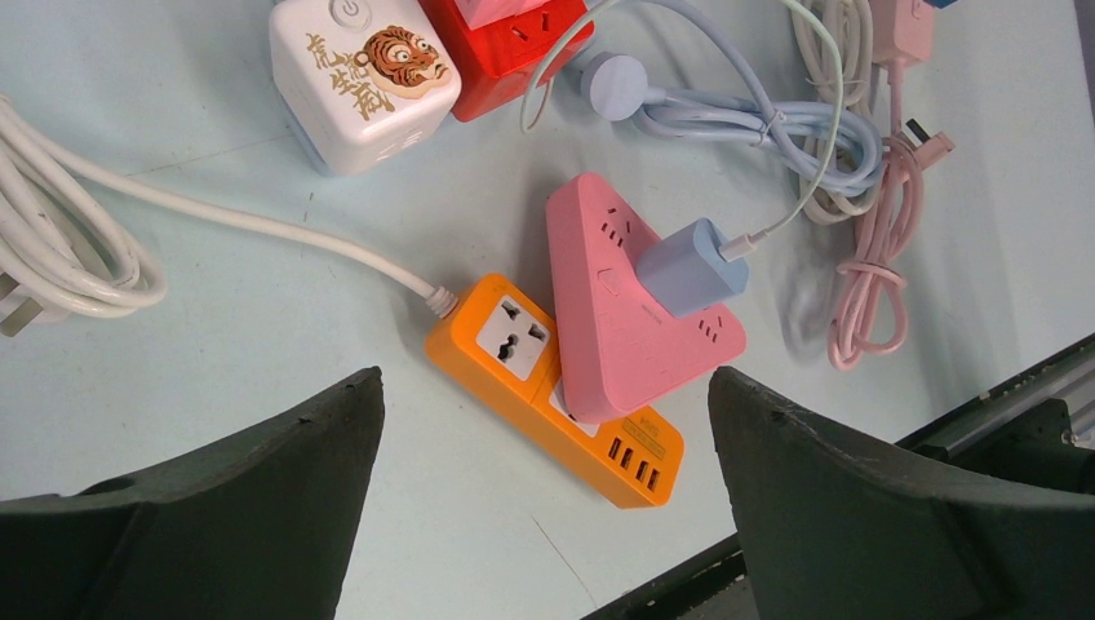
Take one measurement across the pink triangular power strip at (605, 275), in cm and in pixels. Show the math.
Physical size: about 12.5 cm
Endpoints: (559, 189), (668, 391)
Size in pixels = sqrt((668 - 559)^2 + (391 - 189)^2) = 230 px
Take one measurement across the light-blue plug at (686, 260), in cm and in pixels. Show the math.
Physical size: about 4.2 cm
Endpoints: (672, 235), (711, 304)
Size in pixels = sqrt((711 - 672)^2 + (304 - 235)^2) = 79 px
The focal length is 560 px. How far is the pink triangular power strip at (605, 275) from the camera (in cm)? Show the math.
Distance from the camera = focal length * physical size / size in pixels = 560 * 12.5 / 230 = 30.4 cm
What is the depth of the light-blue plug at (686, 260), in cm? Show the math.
Distance from the camera = focal length * physical size / size in pixels = 560 * 4.2 / 79 = 29.8 cm
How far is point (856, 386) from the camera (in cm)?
43.2
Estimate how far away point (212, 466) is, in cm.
8.2
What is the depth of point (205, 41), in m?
0.263
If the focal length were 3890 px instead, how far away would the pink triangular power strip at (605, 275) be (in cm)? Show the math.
Distance from the camera = focal length * physical size / size in pixels = 3890 * 12.5 / 230 = 211.4 cm
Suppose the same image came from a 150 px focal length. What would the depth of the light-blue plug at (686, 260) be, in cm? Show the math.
Distance from the camera = focal length * physical size / size in pixels = 150 * 4.2 / 79 = 8.0 cm
